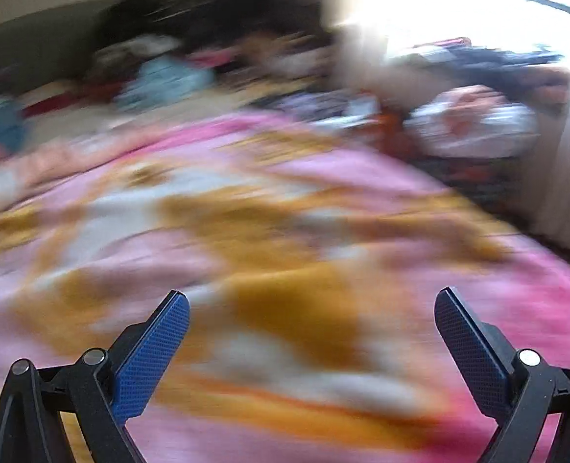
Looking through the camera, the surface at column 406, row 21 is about one thousand three hundred fifteen millimetres away.
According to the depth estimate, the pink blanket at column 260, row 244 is three hundred thirty-five millimetres from the camera.
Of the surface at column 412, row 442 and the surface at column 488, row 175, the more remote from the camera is the surface at column 488, row 175.
